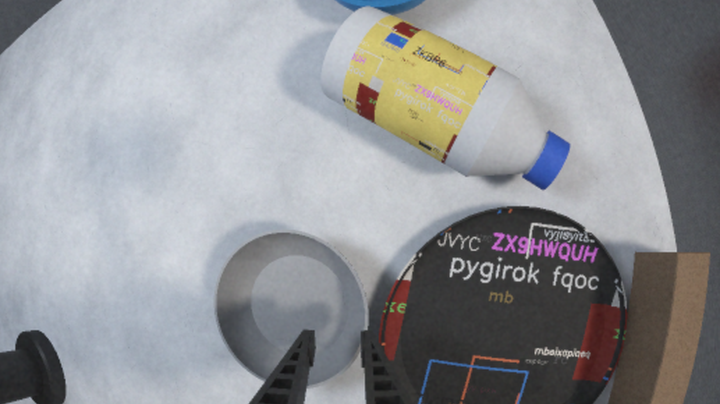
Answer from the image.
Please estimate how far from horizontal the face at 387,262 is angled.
~0 degrees
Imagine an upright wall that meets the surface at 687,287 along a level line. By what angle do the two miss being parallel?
~90 degrees
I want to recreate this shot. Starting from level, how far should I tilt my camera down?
~78 degrees
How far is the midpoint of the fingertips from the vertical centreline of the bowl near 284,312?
~3.6 centimeters
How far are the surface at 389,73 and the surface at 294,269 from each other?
~12.9 centimeters
